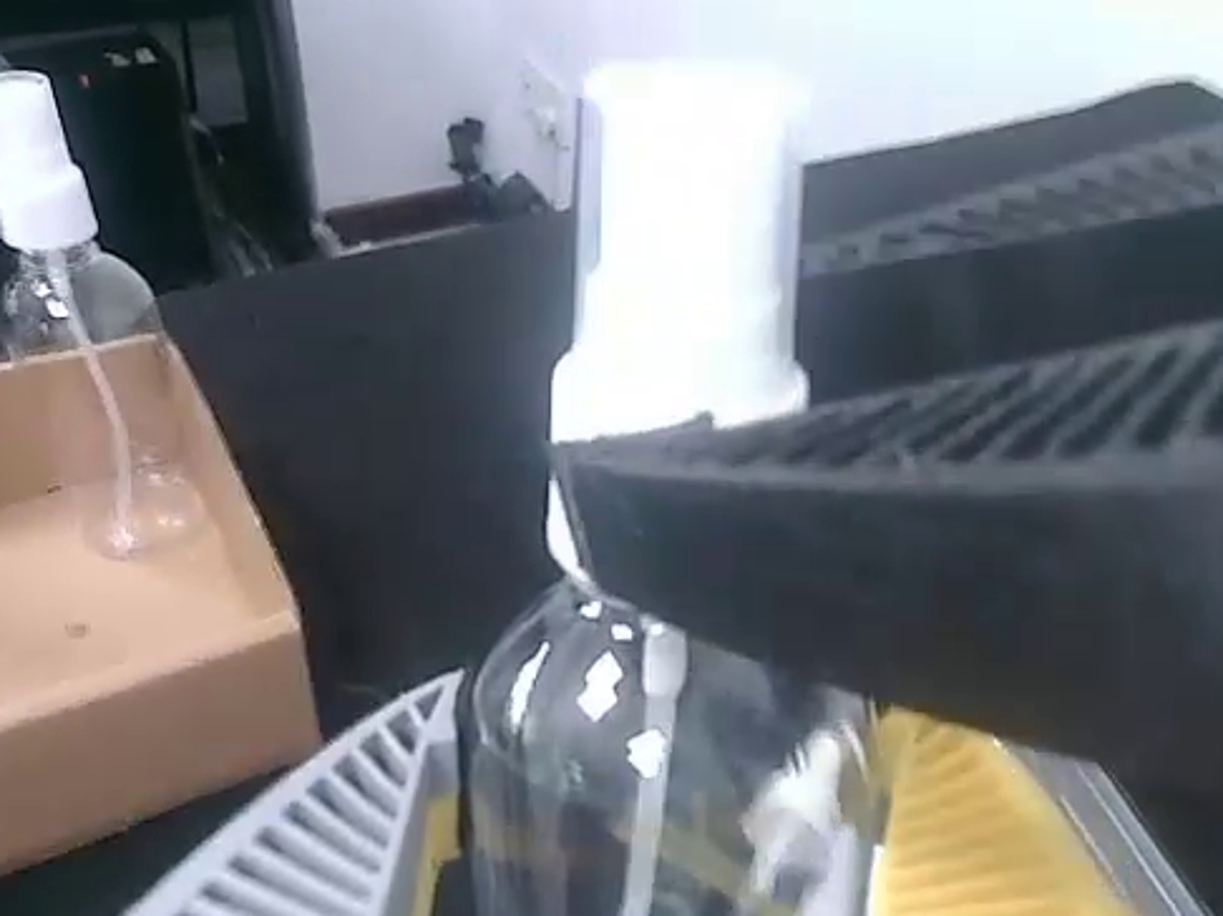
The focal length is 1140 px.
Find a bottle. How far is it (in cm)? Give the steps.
Location: (74, 300)
Opposite edges: (3, 342), (141, 282)
Size in the image = √((141 - 3)² + (342 - 282)²) = 150 px
Actual size ≈ 4.4 cm
Distance = focal length · actual size / size in the image = 1140 · 4.4 / 150 = 33.4 cm
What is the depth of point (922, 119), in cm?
110.7
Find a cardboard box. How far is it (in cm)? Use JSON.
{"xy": [6, 766], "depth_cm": 29.1}
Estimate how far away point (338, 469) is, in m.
0.440
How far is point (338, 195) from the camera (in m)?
1.927
